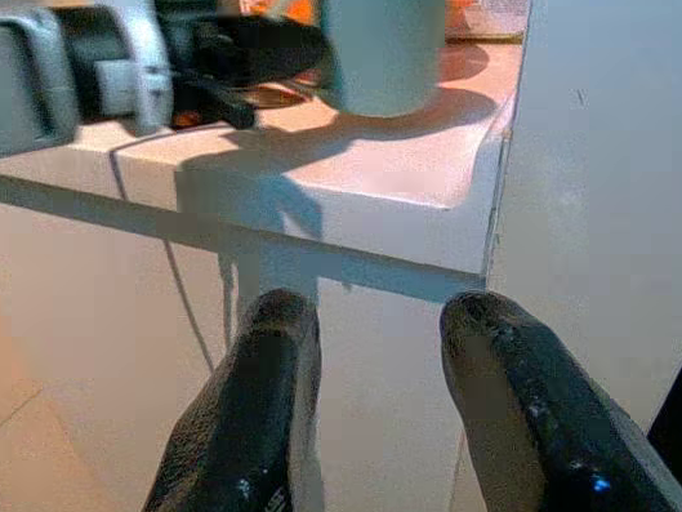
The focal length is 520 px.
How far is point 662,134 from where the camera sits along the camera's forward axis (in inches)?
7.10

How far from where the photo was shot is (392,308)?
29.6 centimetres

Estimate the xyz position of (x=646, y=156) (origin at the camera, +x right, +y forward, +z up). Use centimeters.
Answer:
(10.9, 18.6, 3.5)

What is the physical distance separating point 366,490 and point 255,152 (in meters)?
0.283

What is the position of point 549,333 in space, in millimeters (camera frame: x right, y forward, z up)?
(32, 79, -12)

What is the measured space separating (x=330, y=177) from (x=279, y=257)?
0.075m

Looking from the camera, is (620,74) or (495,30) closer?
(620,74)

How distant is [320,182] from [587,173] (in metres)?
0.120

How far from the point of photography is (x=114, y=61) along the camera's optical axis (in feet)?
0.651

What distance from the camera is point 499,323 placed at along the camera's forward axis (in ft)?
0.266

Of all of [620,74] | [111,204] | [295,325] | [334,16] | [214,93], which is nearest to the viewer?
[295,325]

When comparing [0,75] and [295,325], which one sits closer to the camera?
[295,325]

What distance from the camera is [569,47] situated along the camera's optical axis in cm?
17.9

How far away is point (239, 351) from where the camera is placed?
0.075m

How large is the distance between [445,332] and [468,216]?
143mm

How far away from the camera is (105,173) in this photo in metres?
0.323

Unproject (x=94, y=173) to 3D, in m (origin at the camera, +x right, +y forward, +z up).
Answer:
(-0.153, 0.327, 0.051)

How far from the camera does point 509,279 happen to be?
0.242 m

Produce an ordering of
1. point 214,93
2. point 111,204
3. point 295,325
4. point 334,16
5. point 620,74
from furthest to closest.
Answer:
point 111,204
point 334,16
point 214,93
point 620,74
point 295,325

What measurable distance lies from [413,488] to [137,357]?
0.262 metres

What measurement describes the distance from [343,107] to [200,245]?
127mm

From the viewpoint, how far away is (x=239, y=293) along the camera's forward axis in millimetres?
351
